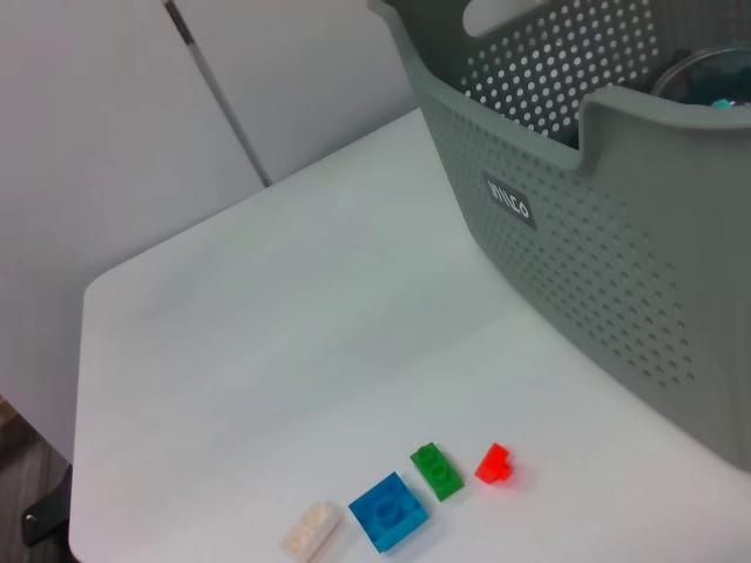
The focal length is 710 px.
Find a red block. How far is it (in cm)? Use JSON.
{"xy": [494, 465], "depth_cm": 36.9}
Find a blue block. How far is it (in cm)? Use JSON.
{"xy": [388, 510], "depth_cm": 37.6}
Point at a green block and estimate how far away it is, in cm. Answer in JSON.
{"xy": [437, 470], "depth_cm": 38.4}
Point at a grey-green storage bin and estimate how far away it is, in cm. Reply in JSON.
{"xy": [586, 233], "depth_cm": 31.7}
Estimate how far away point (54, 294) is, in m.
0.779
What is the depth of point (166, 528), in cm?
44.5
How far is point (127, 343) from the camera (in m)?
0.643
